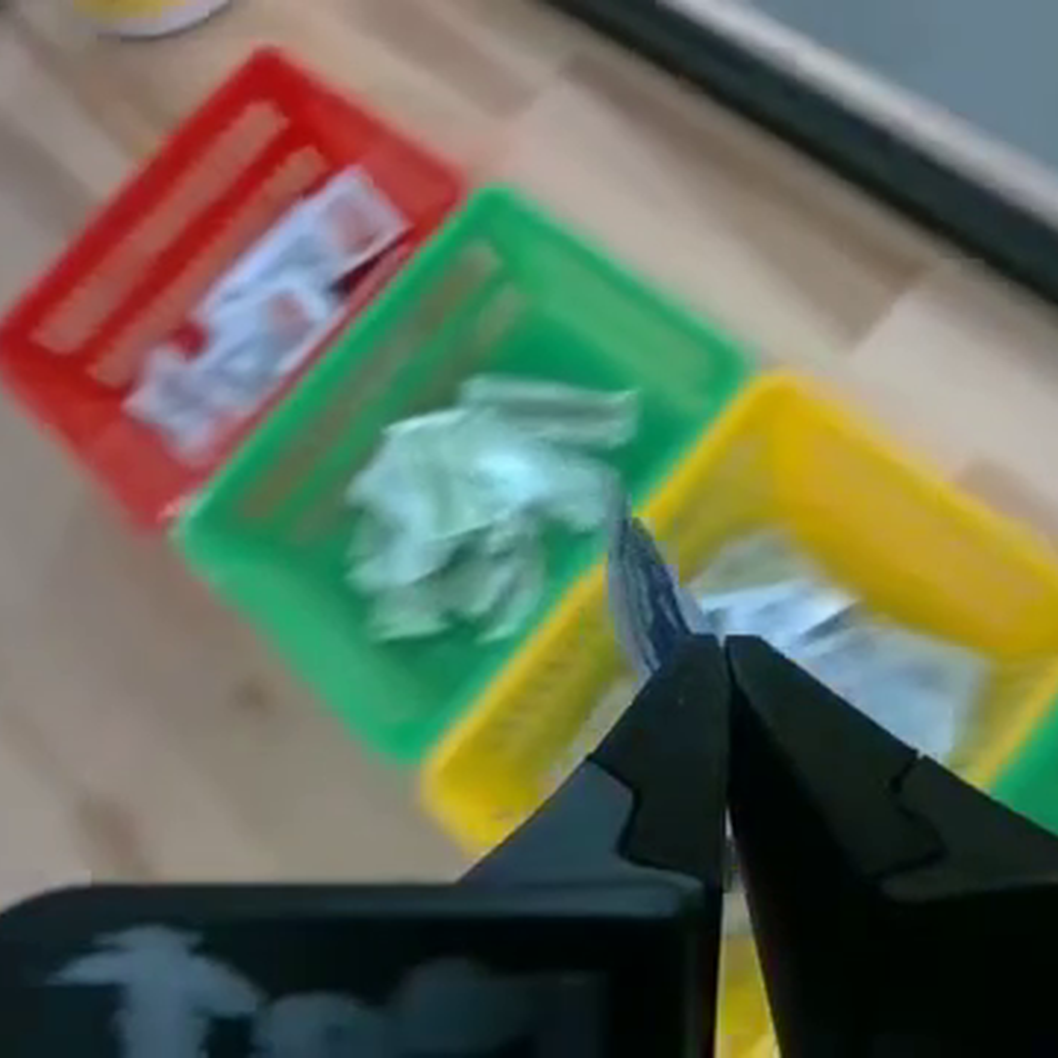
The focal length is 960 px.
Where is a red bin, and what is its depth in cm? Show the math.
Pixel: (274, 133)
Edges: (64, 443), (366, 113)
Size in the image = √((366 - 64)² + (443 - 113)²) = 447 px
Real size ≈ 15.3 cm
Depth = focal length · real size / size in the image = 960 · 15.3 / 447 = 32.9 cm
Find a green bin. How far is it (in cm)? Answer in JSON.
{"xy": [509, 298], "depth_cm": 34.0}
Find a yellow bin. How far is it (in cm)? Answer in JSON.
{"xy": [794, 471], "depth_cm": 30.1}
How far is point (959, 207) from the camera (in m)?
0.322
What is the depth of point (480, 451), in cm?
32.6
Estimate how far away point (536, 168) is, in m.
0.377
